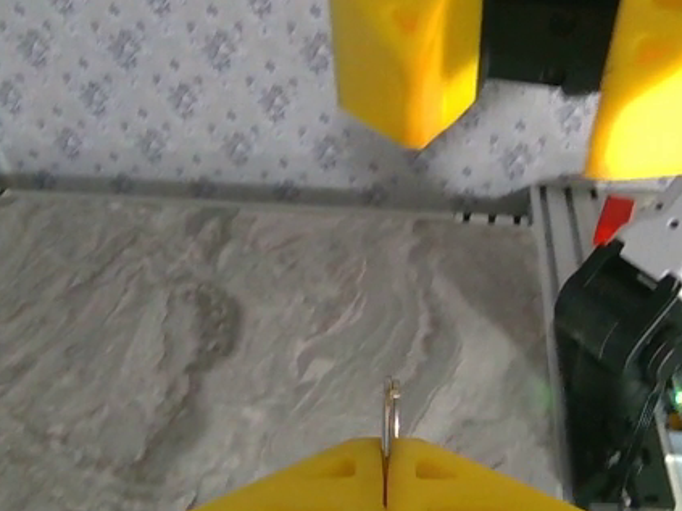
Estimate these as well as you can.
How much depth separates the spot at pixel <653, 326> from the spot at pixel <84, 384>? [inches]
Around 6.7 in.

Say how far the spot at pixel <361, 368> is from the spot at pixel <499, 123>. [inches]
Around 13.3 in.

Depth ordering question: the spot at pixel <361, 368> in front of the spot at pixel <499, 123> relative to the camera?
Yep.

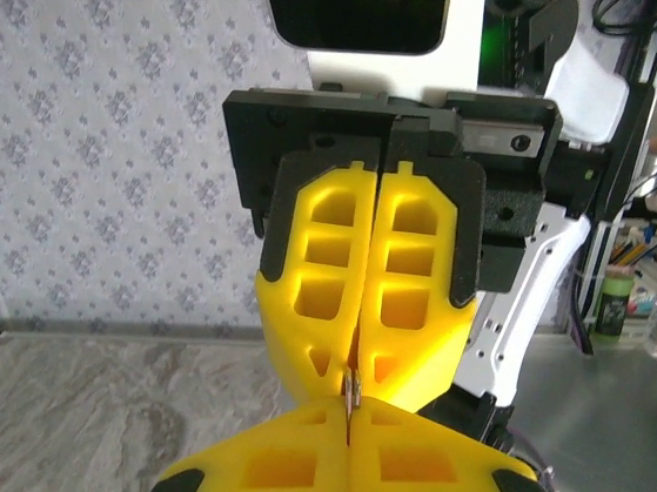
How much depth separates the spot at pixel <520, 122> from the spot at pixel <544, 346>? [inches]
Around 23.4 in.

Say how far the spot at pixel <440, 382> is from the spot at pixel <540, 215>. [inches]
Around 14.2 in.

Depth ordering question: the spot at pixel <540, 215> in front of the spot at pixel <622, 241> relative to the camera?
Yep.

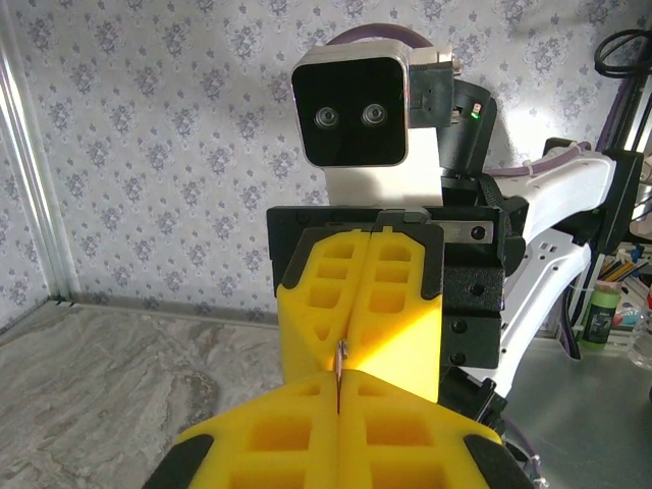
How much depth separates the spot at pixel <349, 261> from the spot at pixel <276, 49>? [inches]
Around 19.7 in.

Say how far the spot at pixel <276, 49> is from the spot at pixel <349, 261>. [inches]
Around 23.6 in.

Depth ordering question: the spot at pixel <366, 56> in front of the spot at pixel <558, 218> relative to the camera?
Yep.

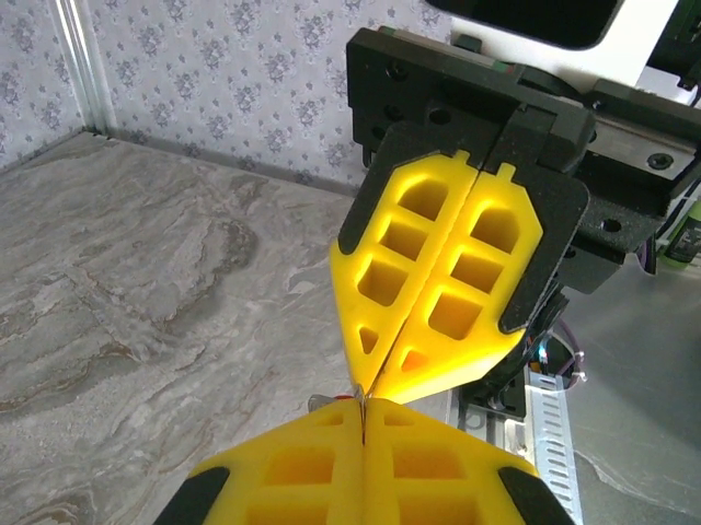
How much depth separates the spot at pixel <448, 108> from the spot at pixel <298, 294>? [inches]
Around 16.9 in.

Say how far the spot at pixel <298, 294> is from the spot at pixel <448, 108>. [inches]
Around 17.6 in.

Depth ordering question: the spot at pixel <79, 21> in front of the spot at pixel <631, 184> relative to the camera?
Nope.

